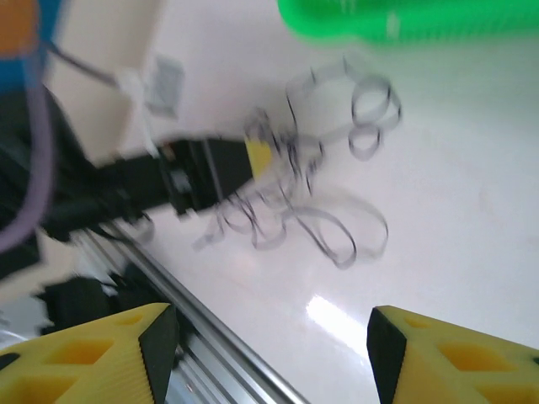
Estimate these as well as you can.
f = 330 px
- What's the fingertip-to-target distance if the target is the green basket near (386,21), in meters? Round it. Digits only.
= 0.20
